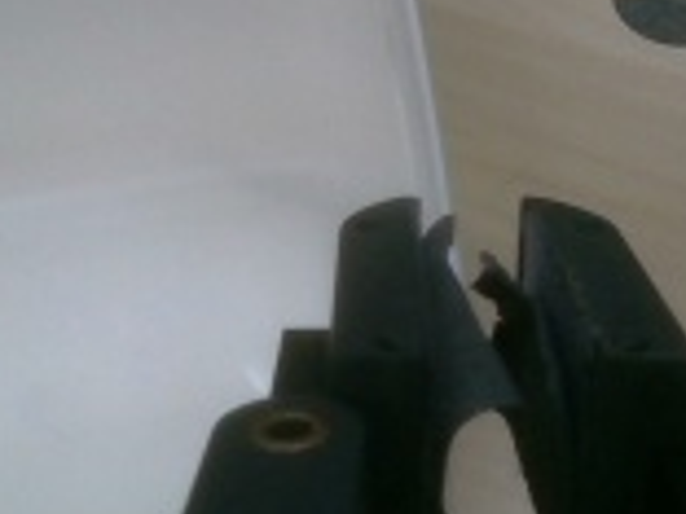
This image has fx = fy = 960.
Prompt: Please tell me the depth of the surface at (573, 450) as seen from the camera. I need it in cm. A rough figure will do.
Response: It's about 8 cm away.

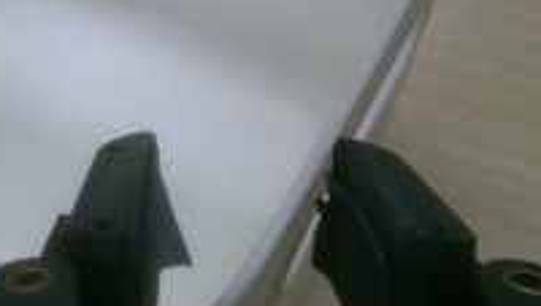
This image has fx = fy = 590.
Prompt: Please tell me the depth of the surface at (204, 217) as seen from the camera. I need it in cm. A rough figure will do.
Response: It's about 24 cm away.

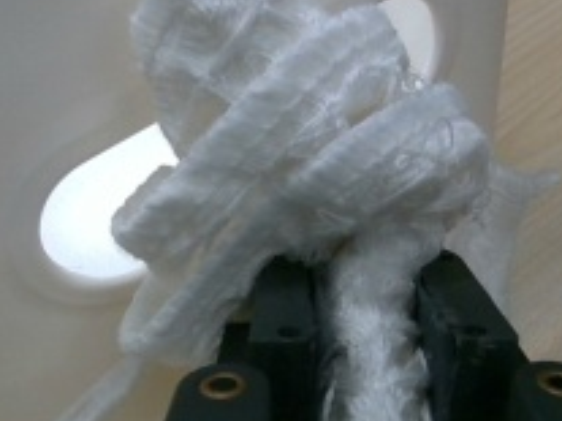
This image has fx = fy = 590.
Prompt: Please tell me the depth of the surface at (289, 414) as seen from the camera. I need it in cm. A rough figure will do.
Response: It's about 8 cm away.

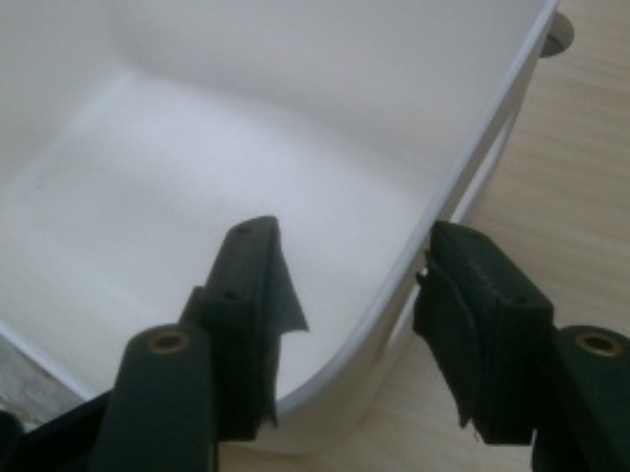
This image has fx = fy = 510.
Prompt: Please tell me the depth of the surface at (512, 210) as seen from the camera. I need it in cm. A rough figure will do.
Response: It's about 26 cm away.

